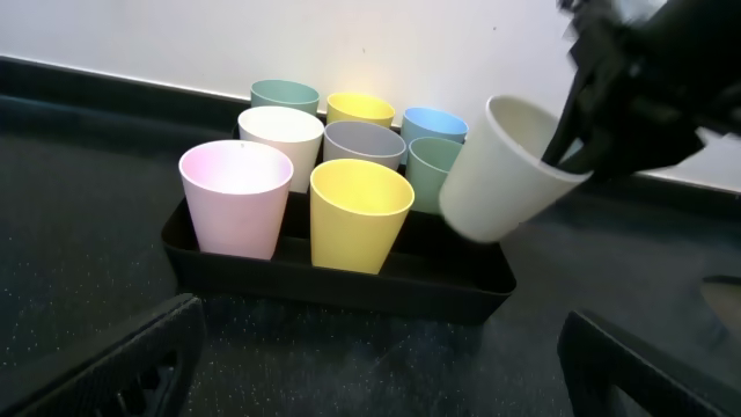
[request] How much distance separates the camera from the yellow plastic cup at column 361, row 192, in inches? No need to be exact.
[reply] Close to 12 in.
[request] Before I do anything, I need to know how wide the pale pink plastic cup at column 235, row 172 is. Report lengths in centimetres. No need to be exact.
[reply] I'd put it at 7 cm.
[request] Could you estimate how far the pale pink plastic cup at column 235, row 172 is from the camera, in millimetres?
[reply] Around 295 mm.
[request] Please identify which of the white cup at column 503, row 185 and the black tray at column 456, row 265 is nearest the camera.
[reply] The white cup sits closer.
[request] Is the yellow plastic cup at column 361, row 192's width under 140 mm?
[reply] yes
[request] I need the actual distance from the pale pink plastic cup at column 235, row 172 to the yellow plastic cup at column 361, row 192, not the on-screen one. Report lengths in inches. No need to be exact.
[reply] Around 4 in, point to point.
